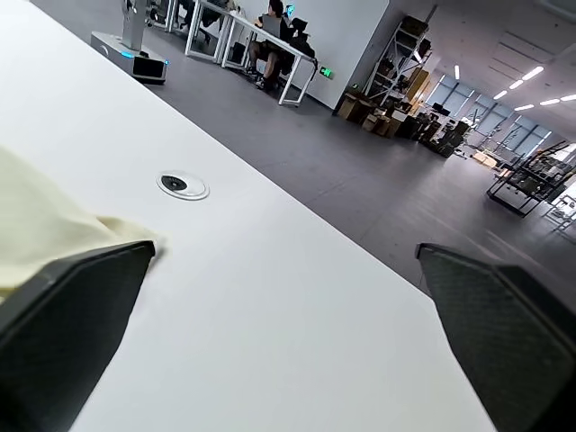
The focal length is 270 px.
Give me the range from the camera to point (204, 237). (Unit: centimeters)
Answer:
Roughly 27.2 cm from the viewpoint.
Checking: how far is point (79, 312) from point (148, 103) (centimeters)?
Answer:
48.4 cm
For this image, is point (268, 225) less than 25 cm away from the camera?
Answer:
No.
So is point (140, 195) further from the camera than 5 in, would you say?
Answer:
Yes.
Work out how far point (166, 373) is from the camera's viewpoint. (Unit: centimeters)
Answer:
It's about 16.6 cm away.
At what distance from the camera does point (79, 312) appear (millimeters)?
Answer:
63 mm, roughly.
